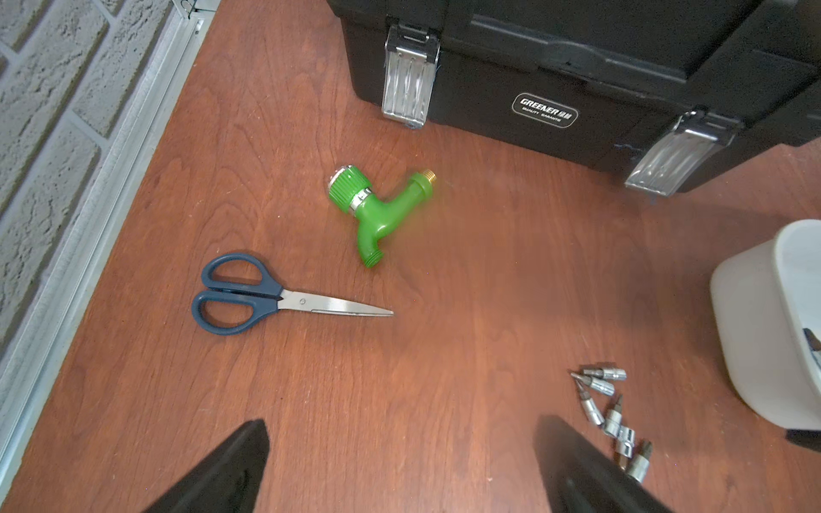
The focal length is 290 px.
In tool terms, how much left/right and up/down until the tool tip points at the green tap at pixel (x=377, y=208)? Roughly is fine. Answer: Left: 24 mm / up: 12 mm
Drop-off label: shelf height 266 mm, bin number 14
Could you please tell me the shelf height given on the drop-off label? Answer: The shelf height given on the label is 266 mm.
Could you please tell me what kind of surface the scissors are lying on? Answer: The scissors are lying on a reddish-brown surface with a wood-grain look.
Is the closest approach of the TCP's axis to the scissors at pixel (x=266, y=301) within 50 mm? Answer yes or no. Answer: No
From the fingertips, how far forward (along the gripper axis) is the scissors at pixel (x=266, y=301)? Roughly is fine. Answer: 143 mm
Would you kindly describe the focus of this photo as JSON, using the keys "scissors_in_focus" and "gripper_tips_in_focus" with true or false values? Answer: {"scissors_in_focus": true, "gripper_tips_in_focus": false}
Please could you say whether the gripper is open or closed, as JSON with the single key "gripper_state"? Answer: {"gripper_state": "open"}
